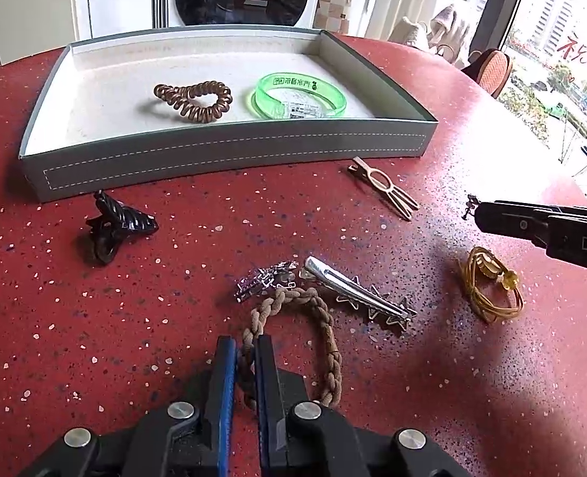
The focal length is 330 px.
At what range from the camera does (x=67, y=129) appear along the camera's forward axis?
0.204 metres

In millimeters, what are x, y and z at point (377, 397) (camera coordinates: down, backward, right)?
(70, -135, 40)

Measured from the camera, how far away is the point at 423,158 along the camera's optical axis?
0.266 meters

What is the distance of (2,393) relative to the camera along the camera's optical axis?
0.305ft

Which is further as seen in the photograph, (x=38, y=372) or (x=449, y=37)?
(x=449, y=37)

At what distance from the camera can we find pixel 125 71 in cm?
27.3

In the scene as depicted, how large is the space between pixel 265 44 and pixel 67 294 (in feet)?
1.101

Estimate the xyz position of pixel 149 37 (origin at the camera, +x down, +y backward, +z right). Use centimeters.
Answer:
(-21.4, -27.9, -14.1)

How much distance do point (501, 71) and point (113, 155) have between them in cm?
101.4

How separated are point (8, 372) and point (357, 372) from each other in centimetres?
16.1

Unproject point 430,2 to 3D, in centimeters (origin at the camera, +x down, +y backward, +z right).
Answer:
(-83.8, -90.5, 52.3)

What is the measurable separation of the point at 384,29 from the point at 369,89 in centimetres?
109.6

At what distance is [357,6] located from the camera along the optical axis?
1.251 metres

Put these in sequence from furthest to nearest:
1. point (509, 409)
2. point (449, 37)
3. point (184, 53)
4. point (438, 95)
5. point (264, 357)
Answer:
point (449, 37), point (438, 95), point (184, 53), point (509, 409), point (264, 357)

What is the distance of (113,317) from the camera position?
13.1 centimetres

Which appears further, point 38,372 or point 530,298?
point 530,298

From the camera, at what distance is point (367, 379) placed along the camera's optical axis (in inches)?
5.47

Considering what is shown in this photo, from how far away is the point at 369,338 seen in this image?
6.00 inches

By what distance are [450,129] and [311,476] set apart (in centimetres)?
35.6

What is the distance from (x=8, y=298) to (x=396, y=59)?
0.545 metres

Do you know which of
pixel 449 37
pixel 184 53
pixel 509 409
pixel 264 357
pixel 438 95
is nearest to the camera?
pixel 264 357

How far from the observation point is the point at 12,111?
0.218 metres

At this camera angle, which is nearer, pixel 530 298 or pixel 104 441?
pixel 104 441
